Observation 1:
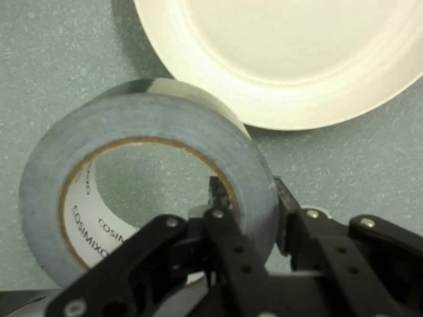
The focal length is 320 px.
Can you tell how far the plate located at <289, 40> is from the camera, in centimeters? 27.4 cm
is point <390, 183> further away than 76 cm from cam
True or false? false
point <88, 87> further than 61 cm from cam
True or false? false
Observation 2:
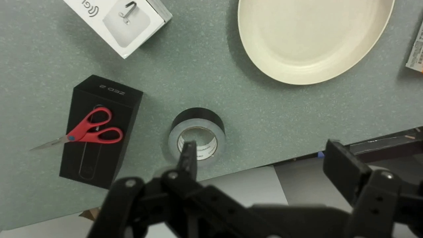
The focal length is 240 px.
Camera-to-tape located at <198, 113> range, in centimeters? 47.8 cm
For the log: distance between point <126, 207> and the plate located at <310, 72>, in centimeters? 44.3 cm
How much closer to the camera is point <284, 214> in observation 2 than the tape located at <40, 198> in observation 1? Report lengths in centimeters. 4.0 cm
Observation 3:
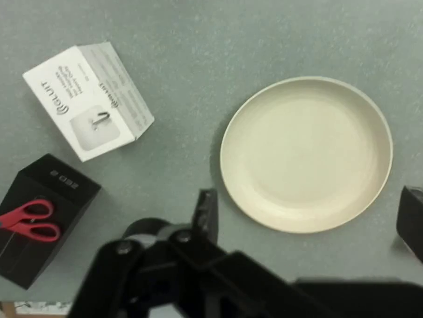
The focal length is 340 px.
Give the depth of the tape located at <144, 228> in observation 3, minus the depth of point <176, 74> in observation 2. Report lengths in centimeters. 10.8 cm
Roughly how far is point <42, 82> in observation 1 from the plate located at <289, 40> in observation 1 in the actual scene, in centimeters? 21.7 cm
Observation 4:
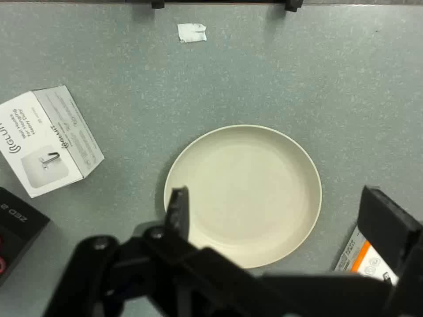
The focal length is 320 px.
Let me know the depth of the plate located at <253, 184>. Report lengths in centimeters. 54.4 cm
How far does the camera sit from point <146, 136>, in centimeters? 52.5 cm
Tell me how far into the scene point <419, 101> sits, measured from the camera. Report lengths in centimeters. 50.3 cm
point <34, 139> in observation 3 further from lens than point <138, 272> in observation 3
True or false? true
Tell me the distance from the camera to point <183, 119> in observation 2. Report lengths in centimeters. 46.8 cm
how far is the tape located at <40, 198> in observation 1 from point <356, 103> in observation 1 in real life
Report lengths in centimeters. 24.7 cm
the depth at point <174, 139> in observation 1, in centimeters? 12.9 cm
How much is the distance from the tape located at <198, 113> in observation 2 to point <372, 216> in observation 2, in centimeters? 40.7 cm
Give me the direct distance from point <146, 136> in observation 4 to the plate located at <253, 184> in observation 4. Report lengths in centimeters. 19.4 cm
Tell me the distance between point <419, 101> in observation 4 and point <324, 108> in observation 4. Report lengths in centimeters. 14.6 cm
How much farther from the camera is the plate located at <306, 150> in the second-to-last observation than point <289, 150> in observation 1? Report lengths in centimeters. 21.2 cm
